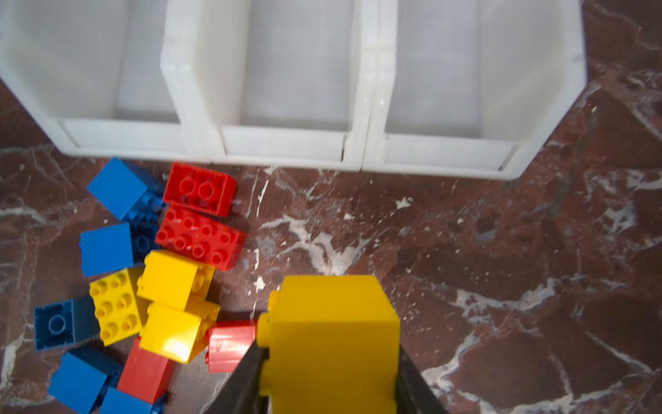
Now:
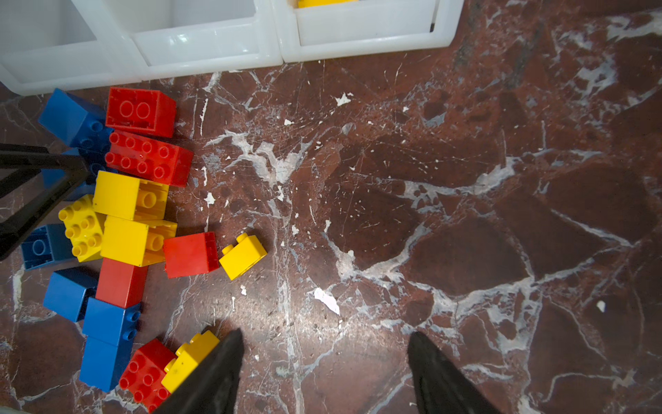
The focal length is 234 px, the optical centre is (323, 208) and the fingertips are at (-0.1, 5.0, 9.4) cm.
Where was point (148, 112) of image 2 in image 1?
[212, 193]
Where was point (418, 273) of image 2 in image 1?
[467, 382]
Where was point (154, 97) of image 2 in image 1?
[221, 180]
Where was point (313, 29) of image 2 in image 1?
[397, 151]
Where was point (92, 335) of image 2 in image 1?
out of view
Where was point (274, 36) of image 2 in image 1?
[361, 151]
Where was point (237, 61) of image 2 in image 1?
[317, 164]
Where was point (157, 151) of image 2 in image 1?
[217, 235]
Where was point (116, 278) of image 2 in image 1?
[145, 368]
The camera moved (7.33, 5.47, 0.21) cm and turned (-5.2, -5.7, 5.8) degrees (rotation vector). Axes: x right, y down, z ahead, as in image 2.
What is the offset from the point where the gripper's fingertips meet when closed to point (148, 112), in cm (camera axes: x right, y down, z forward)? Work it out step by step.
Match in image 1: (212, 193)
Lens distortion: small
Without the rotation = (212, 193) rotated by (5.2, 5.7, -5.8) degrees = (237, 182)
Parallax in x = 237 - 148 = 89 px
Pixels from centre = 237 - 323 = -86 px
Depth = (focal length * move right - pixels from centre * move ahead) / parallax = (234 * 7.33 - (-86) * 0.21) / 89 = (1715.22 - (-18.06)) / 89 = 1733.28 / 89 = 19.5 cm
Right of the camera ~ -14.5 cm
Down from the camera ~ -7.6 cm
From the fingertips = (right, down, depth) - fingertips = (-14.5, -7.6, 19.5) - (-0.1, 5.0, 9.4) = (-14.4, -12.6, 10.1) cm
Would the fingertips close on that exact spot? no
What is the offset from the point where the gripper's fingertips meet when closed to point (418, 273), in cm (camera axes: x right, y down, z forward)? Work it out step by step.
Match in image 1: (467, 382)
Lens distortion: small
Without the rotation = (467, 382) rotated by (5.2, 5.7, -5.8) degrees = (508, 346)
Parallax in x = 508 - 418 = 90 px
Pixels from centre = 508 - 323 = 185 px
Depth = (focal length * move right - pixels from centre * move ahead) / parallax = (234 * 7.33 - 185 * 0.21) / 90 = (1715.22 - 38.85) / 90 = 1676.37 / 90 = 18.6 cm
Right of the camera ~ 7.6 cm
Down from the camera ~ 4.9 cm
From the fingertips = (right, down, depth) - fingertips = (7.6, 4.9, 18.6) - (-0.1, 5.0, 9.4) = (7.7, -0.1, 9.2) cm
Would the fingertips close on that exact spot? no
